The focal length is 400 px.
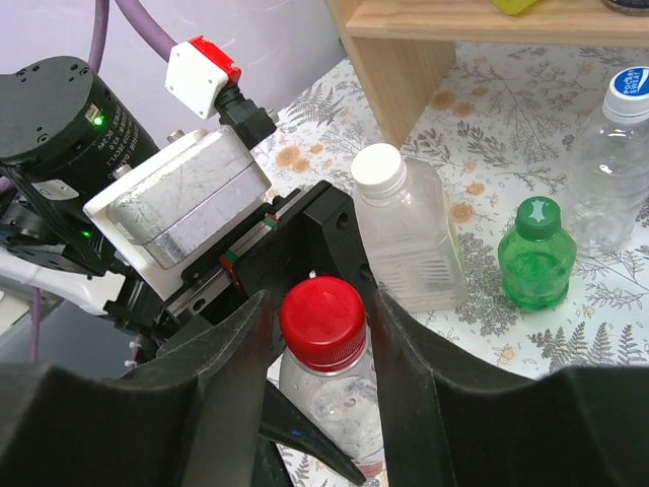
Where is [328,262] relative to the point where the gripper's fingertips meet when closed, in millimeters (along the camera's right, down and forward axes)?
(3, -12, 40)

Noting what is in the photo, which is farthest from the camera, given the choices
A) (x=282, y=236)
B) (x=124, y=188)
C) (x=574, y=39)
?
(x=574, y=39)

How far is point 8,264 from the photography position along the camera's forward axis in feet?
1.329

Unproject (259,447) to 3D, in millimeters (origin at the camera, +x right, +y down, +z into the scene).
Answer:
(-78, 237, 470)

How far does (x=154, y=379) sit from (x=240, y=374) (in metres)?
0.030

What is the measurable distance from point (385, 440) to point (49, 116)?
0.556 ft

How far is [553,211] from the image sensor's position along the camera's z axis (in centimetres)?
29.4

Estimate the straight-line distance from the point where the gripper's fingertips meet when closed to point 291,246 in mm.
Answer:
42

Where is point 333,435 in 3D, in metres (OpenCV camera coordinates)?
(0.004, 0.086, 0.181)

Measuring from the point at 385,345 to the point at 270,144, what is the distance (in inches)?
26.12

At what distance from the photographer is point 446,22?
0.359 meters

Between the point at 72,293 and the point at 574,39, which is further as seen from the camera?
the point at 72,293

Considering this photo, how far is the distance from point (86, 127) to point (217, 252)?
2.80 inches

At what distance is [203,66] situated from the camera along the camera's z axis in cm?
12.6

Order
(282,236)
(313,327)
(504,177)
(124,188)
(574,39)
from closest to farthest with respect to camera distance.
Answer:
(124,188)
(313,327)
(282,236)
(574,39)
(504,177)

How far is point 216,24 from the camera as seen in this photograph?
0.644m

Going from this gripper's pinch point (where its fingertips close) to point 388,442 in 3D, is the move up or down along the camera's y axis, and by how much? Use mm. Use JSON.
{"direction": "down", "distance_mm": 34}

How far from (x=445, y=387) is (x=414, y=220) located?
0.856ft

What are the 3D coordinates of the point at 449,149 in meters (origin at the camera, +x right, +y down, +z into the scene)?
(0.175, -0.138, 0.558)

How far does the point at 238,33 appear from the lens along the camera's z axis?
2.199 feet

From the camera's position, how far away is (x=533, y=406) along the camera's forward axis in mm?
39

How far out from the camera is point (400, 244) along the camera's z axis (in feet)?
1.088

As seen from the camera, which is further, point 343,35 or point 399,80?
point 399,80

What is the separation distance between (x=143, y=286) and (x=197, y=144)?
0.430m

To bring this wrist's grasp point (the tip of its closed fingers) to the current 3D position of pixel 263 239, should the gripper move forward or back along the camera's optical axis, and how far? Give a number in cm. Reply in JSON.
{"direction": "forward", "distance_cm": 1.9}

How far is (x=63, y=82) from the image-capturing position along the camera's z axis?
0.163 meters

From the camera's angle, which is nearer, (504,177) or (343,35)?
(343,35)
